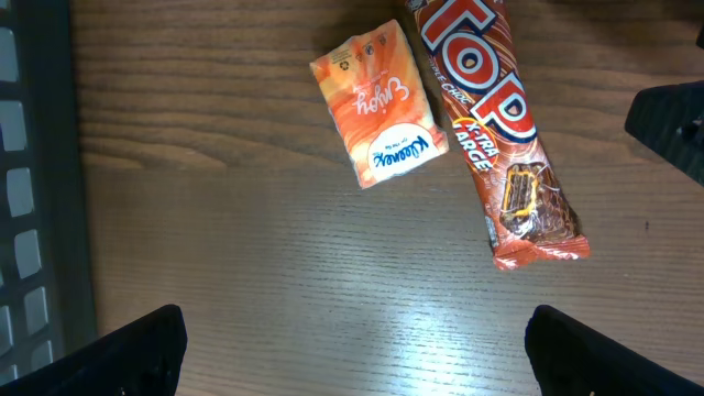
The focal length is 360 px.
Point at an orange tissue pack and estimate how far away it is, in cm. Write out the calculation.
Location: (367, 77)
Edges: (352, 38), (407, 171)
Span in pixels = √((407 - 352)² + (171 - 38)²) = 144 px
Real span ≈ 7.5 cm
Depth = focal length · real span / span in pixels = 360 · 7.5 / 144 = 18.8 cm
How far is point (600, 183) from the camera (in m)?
0.204
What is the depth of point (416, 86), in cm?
17.8
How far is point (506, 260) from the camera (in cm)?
20.8
